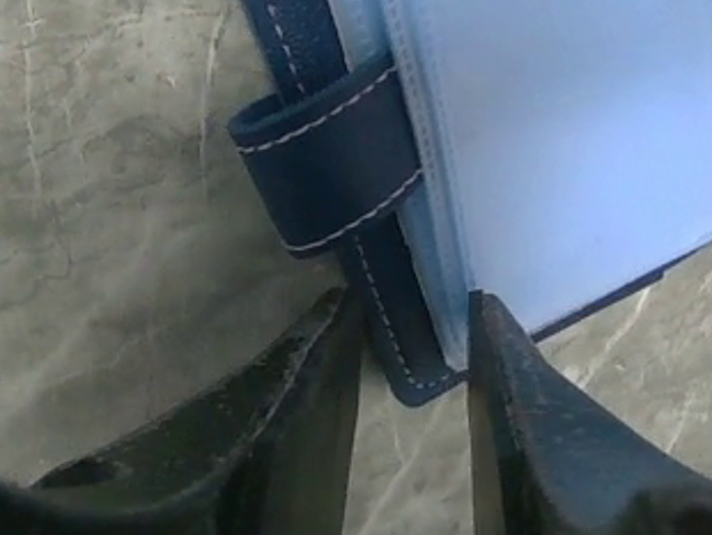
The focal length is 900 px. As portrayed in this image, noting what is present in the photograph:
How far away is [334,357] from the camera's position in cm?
11.7

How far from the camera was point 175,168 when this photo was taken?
13.5 cm

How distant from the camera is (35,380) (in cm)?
14.0

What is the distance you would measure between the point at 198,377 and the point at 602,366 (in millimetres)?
82

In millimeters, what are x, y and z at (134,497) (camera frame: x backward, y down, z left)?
(-71, 17, 16)

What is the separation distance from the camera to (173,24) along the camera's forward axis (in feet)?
0.413

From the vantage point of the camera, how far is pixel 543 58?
0.439 feet

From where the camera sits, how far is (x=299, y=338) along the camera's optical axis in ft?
0.392

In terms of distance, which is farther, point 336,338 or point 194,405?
point 336,338

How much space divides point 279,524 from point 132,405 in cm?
7.4

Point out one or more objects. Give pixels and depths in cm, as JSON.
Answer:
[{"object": "dark stitched cover", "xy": [334, 161], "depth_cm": 12.5}]

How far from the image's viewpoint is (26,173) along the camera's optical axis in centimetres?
12.8

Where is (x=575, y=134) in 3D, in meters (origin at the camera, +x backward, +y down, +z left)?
(-0.142, -0.022, -0.036)

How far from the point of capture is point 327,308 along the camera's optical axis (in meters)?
0.133

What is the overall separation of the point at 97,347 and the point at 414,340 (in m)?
0.051

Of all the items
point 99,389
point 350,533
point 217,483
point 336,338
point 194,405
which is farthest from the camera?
point 350,533

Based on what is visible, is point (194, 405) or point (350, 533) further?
point (350, 533)

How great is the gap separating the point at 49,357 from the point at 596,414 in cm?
8.4
